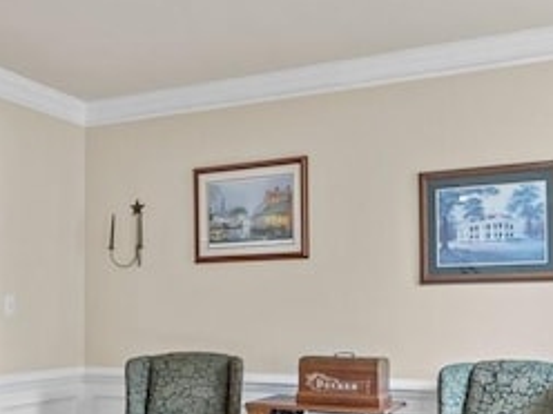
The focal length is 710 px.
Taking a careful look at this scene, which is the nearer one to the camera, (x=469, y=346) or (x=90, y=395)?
(x=469, y=346)

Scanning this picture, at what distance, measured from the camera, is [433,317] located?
3759 mm

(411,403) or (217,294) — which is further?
(217,294)

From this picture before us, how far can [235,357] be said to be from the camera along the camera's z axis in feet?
13.1

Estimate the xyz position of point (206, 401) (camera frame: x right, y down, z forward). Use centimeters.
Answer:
(-39, 110, 389)

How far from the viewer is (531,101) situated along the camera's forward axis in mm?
3716

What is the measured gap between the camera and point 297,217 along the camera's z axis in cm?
418

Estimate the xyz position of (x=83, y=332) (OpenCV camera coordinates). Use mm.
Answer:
(-1309, 866, 4791)

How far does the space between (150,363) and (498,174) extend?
2175 millimetres

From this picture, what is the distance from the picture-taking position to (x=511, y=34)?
3723 mm

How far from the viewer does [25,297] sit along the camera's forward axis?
4.36 m

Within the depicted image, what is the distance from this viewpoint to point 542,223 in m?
3.59

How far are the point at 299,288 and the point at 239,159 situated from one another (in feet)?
2.89

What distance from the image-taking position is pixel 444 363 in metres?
3.69

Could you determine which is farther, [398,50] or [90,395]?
[90,395]

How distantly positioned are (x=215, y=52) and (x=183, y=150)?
2.69ft

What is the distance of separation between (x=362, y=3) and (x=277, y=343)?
1923mm

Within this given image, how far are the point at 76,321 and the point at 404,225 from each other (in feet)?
7.57

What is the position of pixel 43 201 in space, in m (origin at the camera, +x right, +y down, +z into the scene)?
(-1.47, -0.02, 4.58)

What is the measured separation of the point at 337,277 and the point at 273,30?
4.47 feet

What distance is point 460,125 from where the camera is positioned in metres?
3.86
